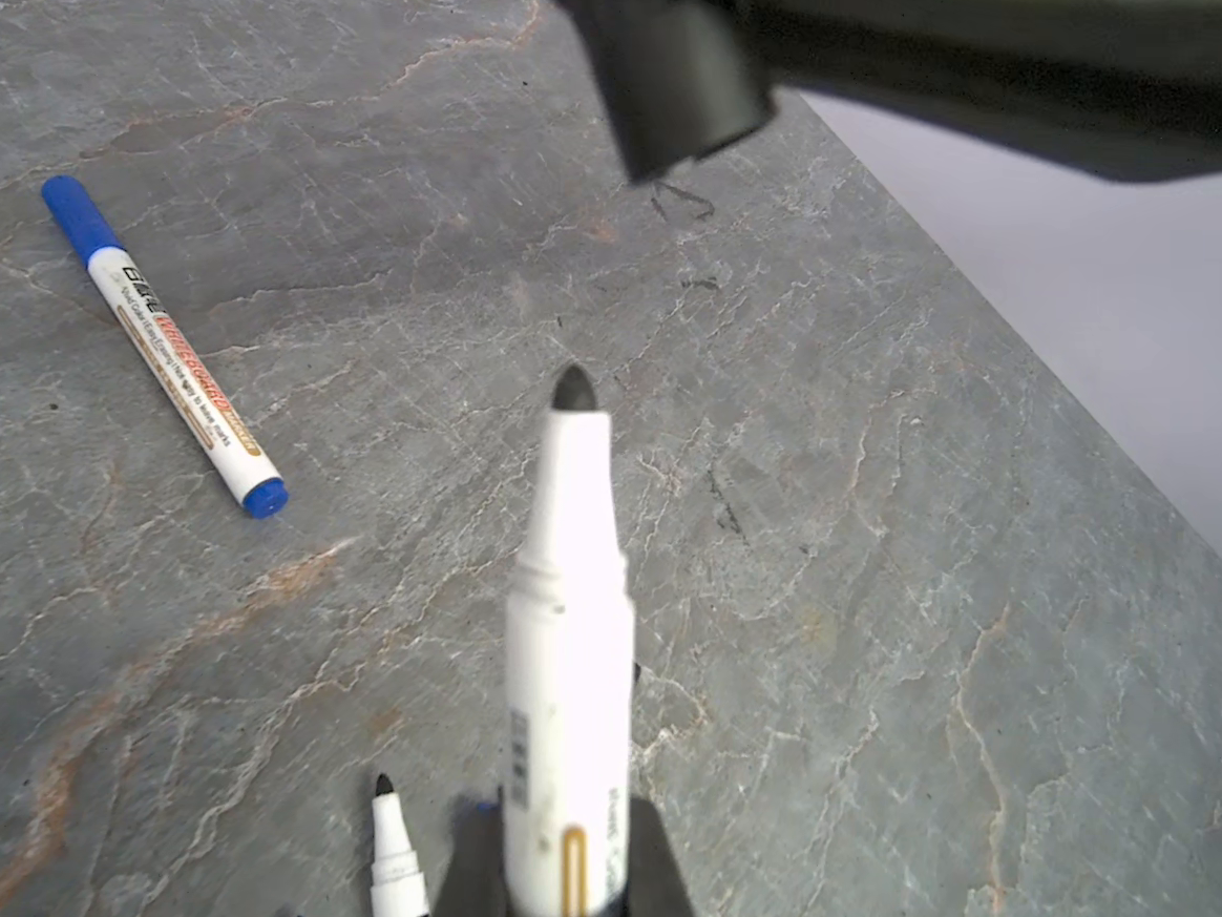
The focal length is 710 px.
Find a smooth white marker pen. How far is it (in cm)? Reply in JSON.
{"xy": [254, 480], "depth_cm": 21.6}
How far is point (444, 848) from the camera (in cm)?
19.7
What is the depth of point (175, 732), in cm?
18.7
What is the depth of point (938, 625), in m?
0.32
